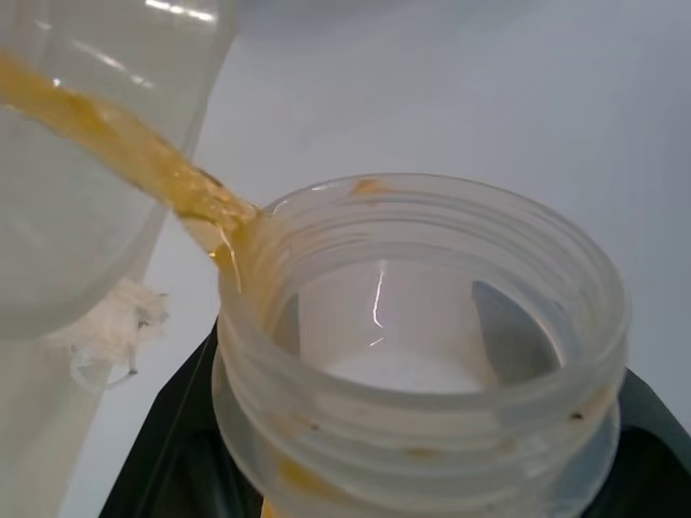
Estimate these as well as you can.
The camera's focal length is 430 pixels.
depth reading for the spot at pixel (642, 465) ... 62mm
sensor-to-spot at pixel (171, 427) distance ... 62mm
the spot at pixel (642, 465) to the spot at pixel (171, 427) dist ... 70mm
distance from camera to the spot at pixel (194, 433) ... 61mm
